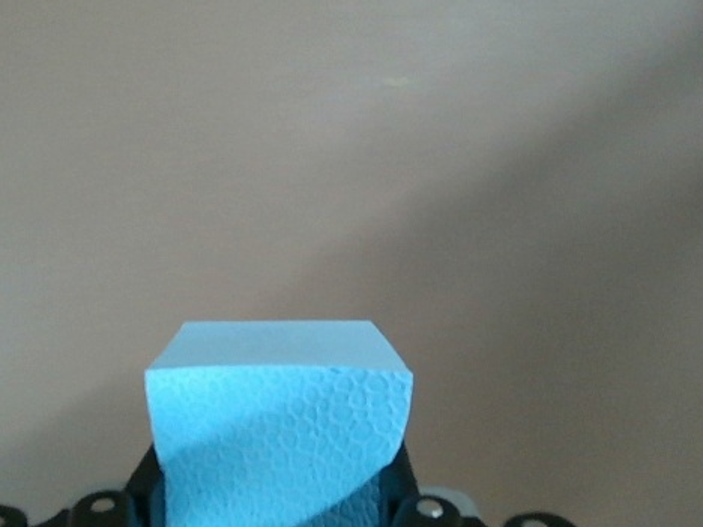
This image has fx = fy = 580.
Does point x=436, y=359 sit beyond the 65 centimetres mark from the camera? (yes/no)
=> No.
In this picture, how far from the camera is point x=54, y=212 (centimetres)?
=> Around 32.3 centimetres.
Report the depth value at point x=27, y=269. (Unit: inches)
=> Around 12.6 inches.
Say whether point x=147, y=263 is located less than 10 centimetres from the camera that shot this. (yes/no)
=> No.
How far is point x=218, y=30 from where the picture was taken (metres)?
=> Around 0.343 metres.
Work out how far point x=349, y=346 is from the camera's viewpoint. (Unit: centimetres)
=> Around 15.0 centimetres.
